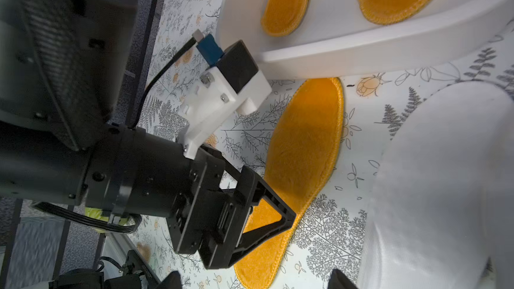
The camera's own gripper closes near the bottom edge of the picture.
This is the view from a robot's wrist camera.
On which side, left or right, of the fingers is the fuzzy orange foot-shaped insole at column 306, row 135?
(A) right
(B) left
(A)
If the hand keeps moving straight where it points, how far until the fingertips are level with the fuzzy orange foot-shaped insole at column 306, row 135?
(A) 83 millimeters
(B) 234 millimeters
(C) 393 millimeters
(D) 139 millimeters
(D)
